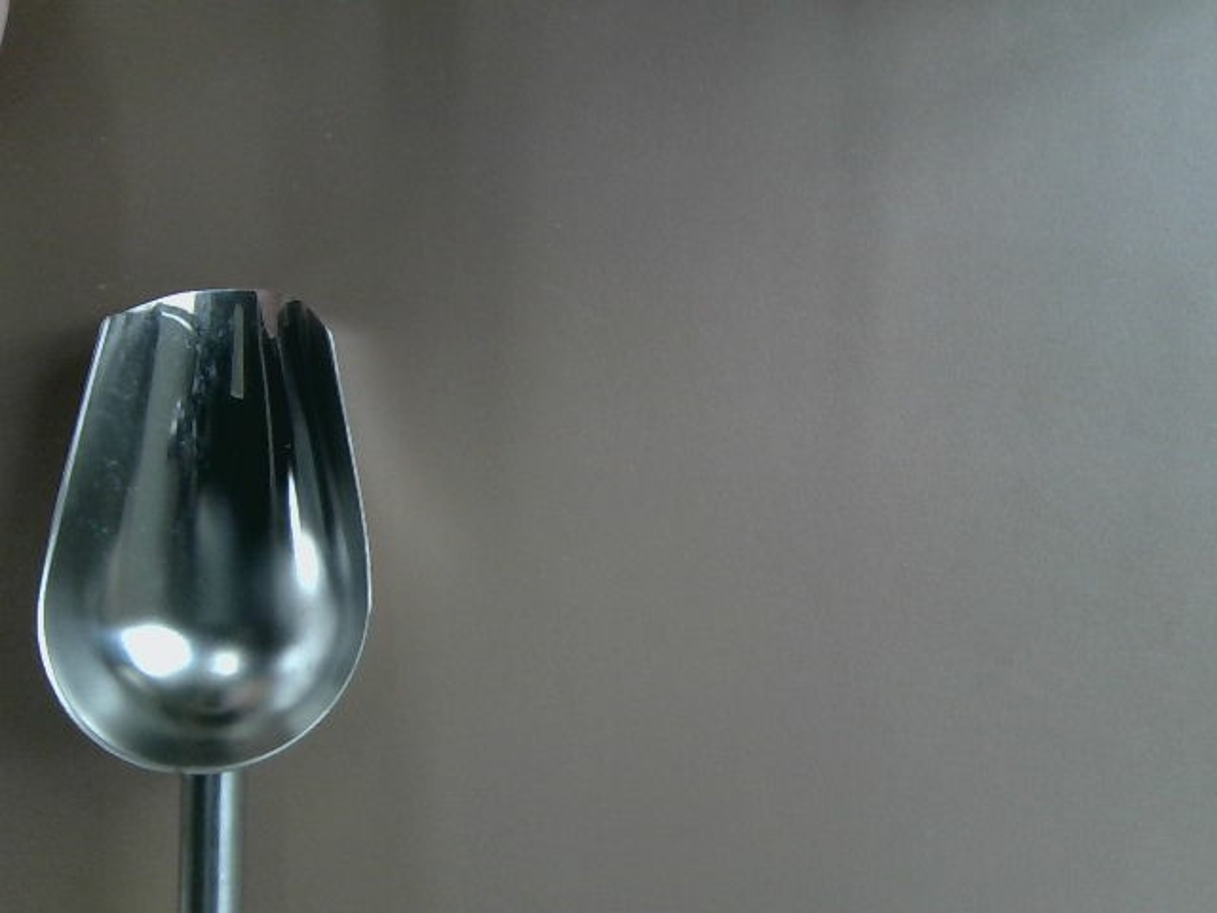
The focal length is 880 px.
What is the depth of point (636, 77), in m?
0.28
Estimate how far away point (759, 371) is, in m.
0.30
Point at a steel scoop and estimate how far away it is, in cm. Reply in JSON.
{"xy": [200, 573], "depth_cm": 27.1}
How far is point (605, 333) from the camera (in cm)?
29.4
